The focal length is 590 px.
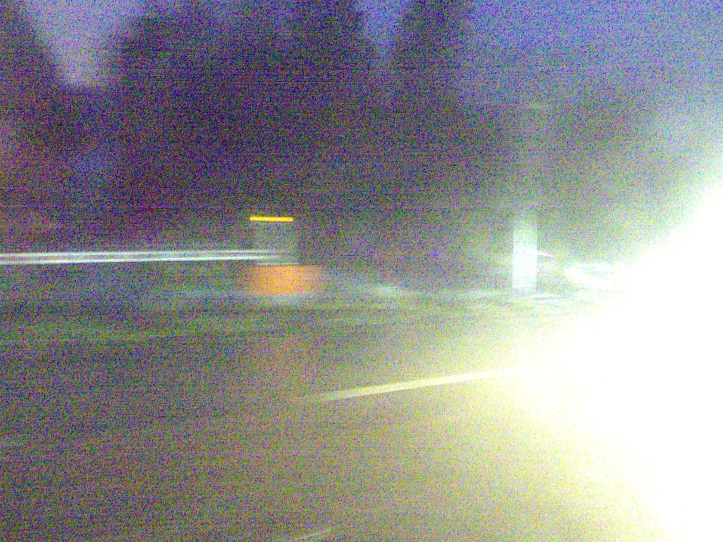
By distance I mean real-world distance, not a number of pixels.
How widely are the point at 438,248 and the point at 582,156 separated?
1549 cm

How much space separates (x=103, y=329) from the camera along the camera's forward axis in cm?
875

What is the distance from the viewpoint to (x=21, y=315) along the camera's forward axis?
8.61m

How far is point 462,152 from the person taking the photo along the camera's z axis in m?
25.3

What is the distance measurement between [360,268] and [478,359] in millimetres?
9639

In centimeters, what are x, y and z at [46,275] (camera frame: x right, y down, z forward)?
(-495, 8, 882)

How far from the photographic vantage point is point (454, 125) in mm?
26926

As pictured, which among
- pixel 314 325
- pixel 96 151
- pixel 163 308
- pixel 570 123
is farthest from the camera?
pixel 570 123

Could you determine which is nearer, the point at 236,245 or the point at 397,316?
the point at 236,245

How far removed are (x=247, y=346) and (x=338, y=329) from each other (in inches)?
66.3

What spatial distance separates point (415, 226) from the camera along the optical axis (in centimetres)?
1877

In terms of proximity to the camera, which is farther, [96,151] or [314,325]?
[96,151]

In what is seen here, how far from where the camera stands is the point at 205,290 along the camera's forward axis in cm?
1034

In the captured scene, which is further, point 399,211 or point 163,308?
point 399,211

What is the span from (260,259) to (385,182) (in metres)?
8.52

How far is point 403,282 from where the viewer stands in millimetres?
17200

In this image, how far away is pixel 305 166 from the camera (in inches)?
717

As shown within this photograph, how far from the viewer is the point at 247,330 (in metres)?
10.4

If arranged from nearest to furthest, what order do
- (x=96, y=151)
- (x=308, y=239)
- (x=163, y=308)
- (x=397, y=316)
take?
(x=163, y=308) < (x=397, y=316) < (x=308, y=239) < (x=96, y=151)

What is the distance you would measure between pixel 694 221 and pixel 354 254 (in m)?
20.3

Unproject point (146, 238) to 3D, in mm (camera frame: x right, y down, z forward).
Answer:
(-3718, -537, 9820)

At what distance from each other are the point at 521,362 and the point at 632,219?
21421mm

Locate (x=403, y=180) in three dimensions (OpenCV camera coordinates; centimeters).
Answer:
(154, -325, 2198)
